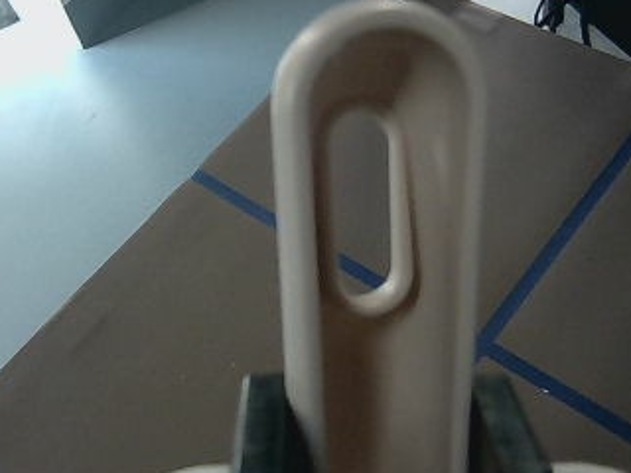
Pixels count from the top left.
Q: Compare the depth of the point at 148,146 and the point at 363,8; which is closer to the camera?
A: The point at 363,8.
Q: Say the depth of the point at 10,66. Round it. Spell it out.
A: Seven feet.
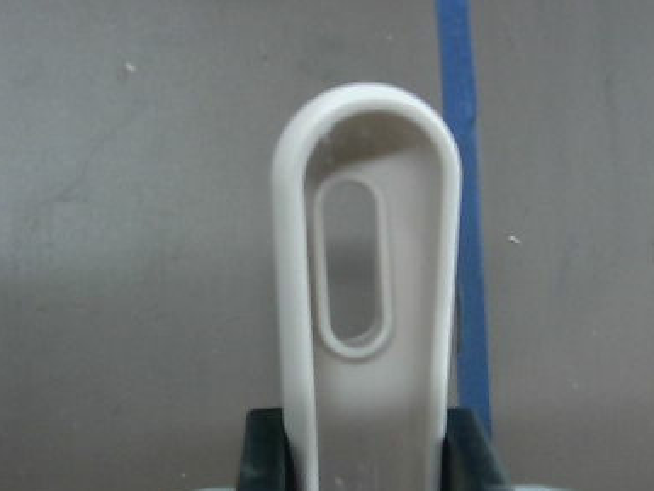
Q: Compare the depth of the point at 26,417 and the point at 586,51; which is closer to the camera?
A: The point at 26,417.
